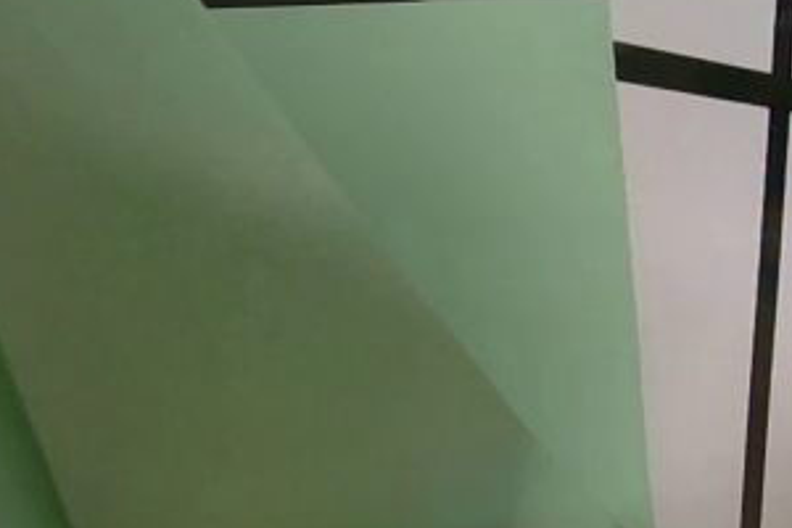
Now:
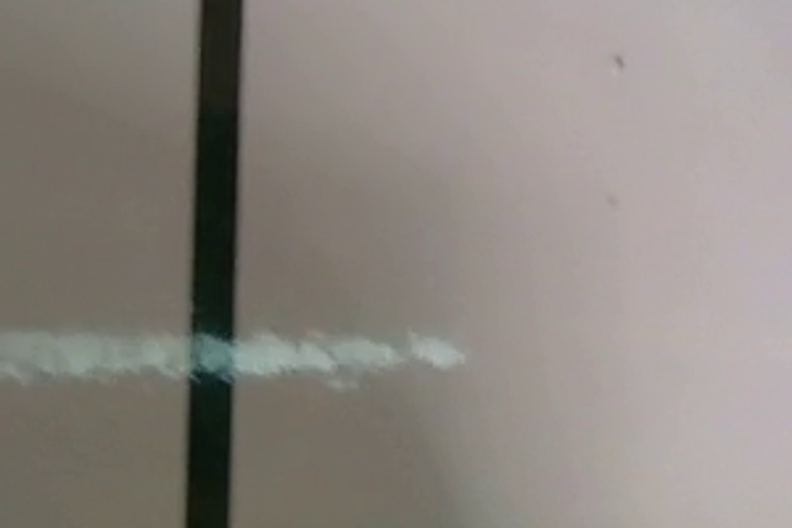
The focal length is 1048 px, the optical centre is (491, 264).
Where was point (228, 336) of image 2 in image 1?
out of view
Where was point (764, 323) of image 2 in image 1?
out of view
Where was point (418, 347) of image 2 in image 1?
out of view
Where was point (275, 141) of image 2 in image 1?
out of view
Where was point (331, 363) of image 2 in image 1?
out of view
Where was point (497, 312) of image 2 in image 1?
out of view
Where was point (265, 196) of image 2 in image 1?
out of view
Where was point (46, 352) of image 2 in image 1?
out of view
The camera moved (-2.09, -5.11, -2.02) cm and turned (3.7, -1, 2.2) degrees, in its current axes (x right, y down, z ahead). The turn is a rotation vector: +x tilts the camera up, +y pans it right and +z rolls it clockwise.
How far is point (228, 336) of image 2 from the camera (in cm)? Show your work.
In image 1: out of view, so can't triangulate
Estimated depth ≈ 8.6 cm
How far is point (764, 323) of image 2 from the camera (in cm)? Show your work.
In image 1: out of view, so can't triangulate
Estimated depth ≈ 12.6 cm
